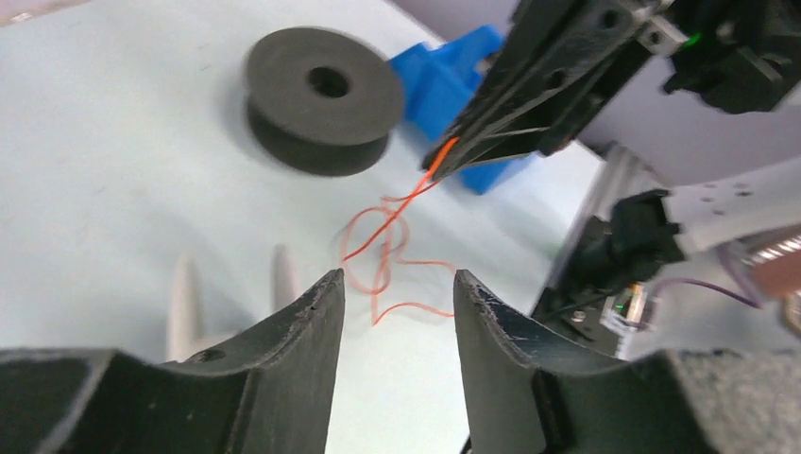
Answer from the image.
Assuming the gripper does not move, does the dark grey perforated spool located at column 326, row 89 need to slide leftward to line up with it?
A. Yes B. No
B.
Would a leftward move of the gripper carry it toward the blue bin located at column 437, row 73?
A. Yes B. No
B.
